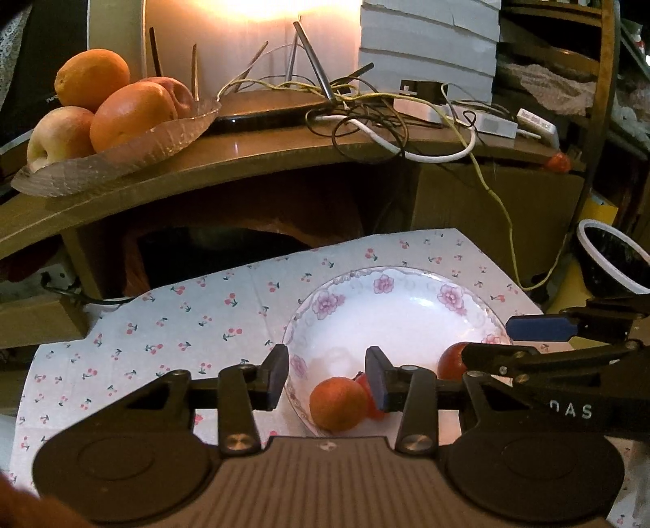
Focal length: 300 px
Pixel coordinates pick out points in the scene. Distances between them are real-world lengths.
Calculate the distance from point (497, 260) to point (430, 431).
48.0 centimeters

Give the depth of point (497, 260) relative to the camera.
45.5 centimeters

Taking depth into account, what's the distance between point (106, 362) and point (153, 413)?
23.8 centimeters

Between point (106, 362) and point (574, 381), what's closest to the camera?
Point (574, 381)

